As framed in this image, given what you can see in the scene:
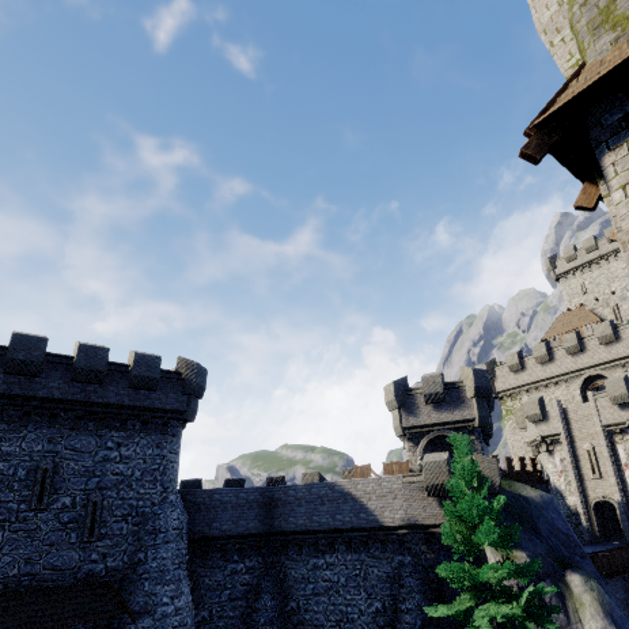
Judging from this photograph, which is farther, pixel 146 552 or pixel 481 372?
pixel 481 372

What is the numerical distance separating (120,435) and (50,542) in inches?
204

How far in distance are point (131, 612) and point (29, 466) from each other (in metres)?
7.70

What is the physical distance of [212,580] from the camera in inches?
918

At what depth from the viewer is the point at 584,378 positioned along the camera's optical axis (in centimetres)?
3749

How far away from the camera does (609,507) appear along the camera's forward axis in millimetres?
33207

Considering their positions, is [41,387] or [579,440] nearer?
[41,387]

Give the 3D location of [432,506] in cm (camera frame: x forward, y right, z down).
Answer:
(2163, 625, 1013)

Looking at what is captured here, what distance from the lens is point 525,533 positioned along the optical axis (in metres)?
20.9

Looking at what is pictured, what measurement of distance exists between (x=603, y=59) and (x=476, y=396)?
2329 cm

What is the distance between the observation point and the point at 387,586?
70.4ft

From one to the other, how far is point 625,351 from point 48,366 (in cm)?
4146

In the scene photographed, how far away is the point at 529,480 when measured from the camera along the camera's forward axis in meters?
27.8

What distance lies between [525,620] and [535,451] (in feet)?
89.1

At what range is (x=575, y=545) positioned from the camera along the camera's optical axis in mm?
21914

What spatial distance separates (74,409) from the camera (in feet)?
69.0

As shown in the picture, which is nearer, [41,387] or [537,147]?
[537,147]

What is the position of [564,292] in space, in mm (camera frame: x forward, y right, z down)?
(53400, 32026, -2543)

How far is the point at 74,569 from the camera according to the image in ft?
61.9

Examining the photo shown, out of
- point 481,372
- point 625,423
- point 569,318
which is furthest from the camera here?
point 569,318

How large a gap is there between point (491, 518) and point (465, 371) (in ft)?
39.4

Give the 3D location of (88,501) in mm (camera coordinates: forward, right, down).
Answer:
(20109, -10200, 8679)

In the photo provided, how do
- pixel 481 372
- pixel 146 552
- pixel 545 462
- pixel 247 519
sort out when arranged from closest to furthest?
pixel 146 552
pixel 247 519
pixel 481 372
pixel 545 462
